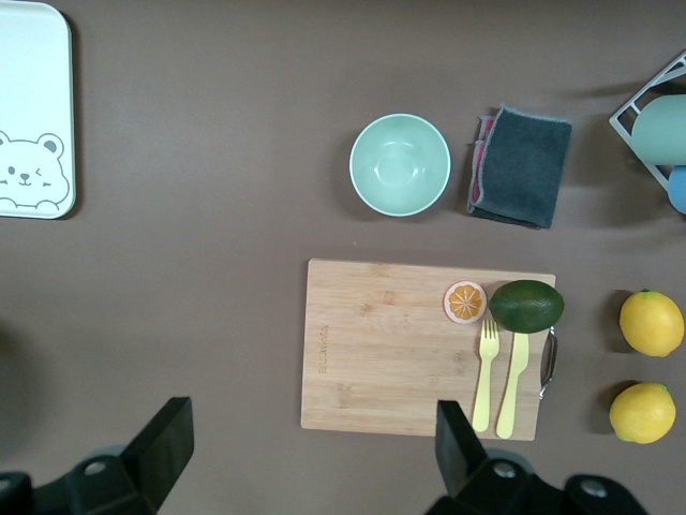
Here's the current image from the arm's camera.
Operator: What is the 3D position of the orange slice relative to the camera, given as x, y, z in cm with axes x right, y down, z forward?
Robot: (15.9, 5.8, 54.8)
